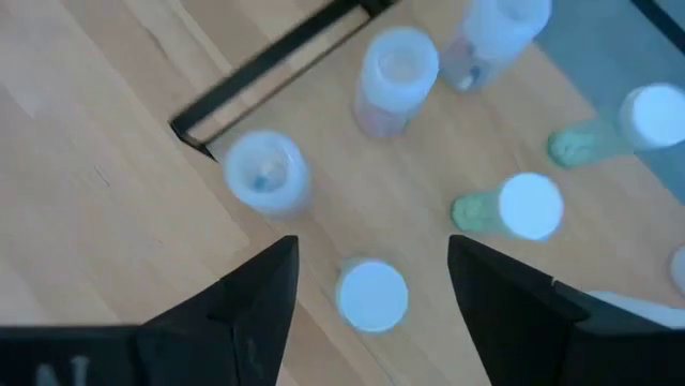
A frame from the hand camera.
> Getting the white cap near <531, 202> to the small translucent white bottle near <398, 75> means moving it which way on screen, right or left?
left
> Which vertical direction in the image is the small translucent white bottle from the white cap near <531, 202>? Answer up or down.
up
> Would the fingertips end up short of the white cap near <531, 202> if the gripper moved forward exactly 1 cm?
yes
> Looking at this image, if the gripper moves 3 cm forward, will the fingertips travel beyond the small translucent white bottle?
no
